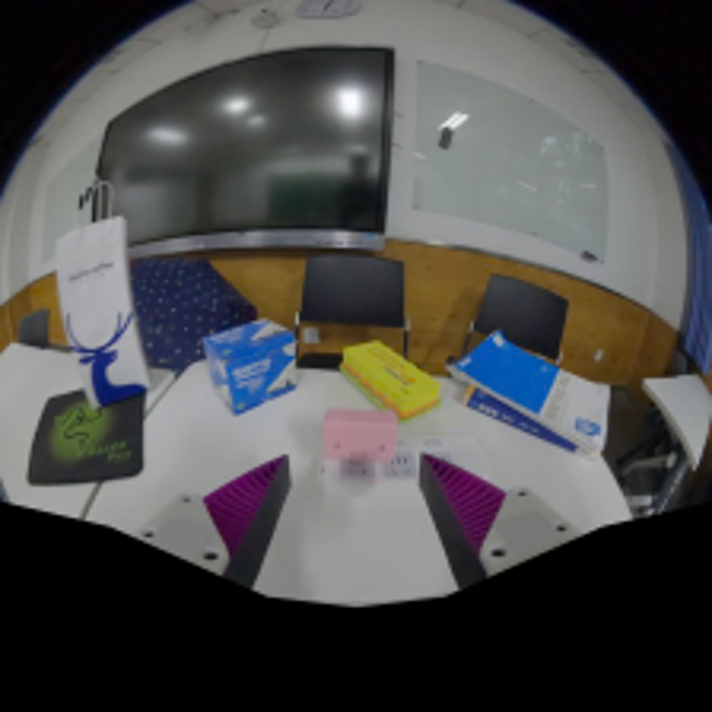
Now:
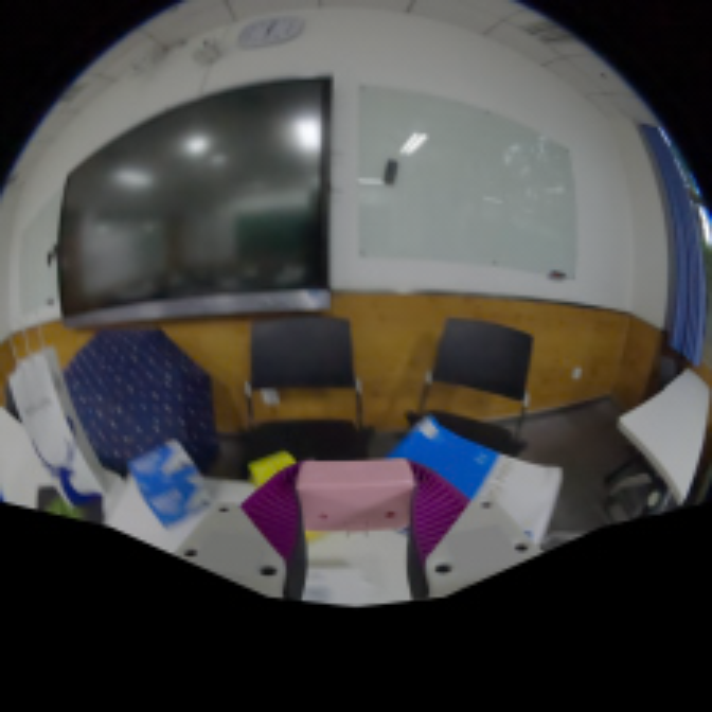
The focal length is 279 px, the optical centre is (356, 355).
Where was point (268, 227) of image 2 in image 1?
[330, 170]
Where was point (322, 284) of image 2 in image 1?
[379, 227]
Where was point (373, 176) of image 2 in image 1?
[429, 140]
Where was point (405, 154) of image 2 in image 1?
[459, 124]
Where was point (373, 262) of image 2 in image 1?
[425, 215]
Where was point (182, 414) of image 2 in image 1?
hidden
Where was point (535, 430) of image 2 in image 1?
hidden
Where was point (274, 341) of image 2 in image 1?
[329, 275]
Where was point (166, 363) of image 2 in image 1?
[214, 290]
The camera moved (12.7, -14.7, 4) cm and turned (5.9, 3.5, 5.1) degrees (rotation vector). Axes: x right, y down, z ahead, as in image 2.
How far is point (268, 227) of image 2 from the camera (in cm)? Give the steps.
In image 1: (330, 170)
Lens distortion: too large to triangulate
Depth by eye ≈ 105.0 cm
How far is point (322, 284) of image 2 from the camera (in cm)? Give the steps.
In image 1: (379, 227)
Lens distortion: too large to triangulate
Depth by eye ≈ 118.0 cm
